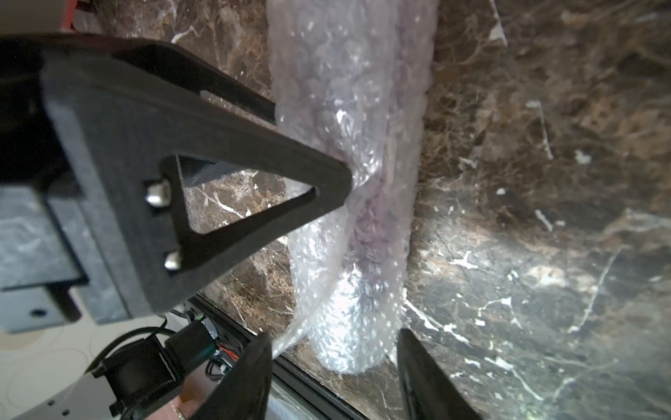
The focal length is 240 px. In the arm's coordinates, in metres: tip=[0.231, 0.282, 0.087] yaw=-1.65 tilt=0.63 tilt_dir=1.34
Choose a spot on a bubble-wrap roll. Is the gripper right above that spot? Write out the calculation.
Bubble-wrap roll: pixel (352, 50)
Going straight down, the gripper lands at: (373, 295)
Error right in the picture: about -0.013 m
Error up in the picture: about 0.101 m
Picture right, in the arm's axes = (cos(yaw), sin(yaw)) = (cos(-1.65), sin(-1.65)) = (-0.079, -0.997)
Picture up, in the arm's axes = (-sin(yaw), cos(yaw)) = (0.997, -0.079)
Move = error right * picture right + error up * picture up = -0.013 * (-0.079, -0.997) + 0.101 * (0.997, -0.079) = (0.102, 0.005) m
Target = tip + move = (0.231, 0.282) + (0.102, 0.005) = (0.333, 0.287) m
Distance to move = sqrt(0.102^2 + 0.005^2) = 0.102 m
Lined up (within 0.02 m)? 0.102 >= 0.02, so no
